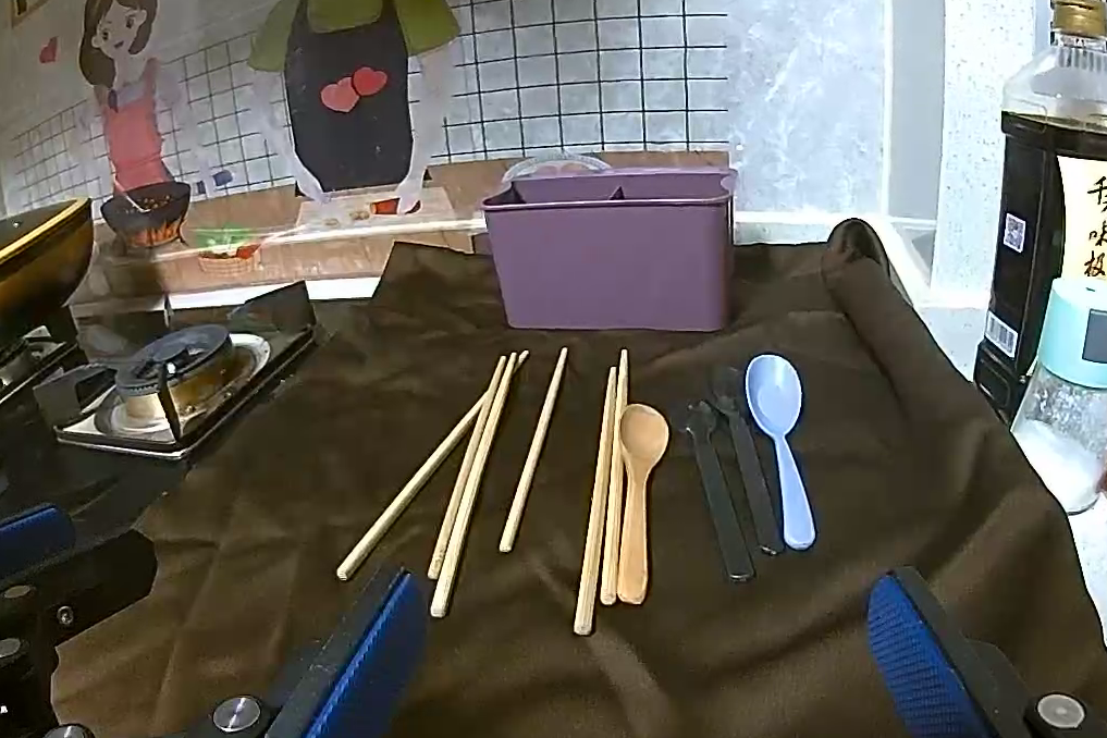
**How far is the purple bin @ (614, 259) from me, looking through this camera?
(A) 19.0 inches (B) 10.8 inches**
(A) 19.0 inches

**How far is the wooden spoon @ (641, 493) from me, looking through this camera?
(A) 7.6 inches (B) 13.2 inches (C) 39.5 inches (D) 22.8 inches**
(B) 13.2 inches

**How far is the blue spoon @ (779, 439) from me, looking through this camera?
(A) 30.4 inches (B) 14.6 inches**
(B) 14.6 inches

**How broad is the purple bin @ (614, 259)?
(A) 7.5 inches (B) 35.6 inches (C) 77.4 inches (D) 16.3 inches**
(A) 7.5 inches

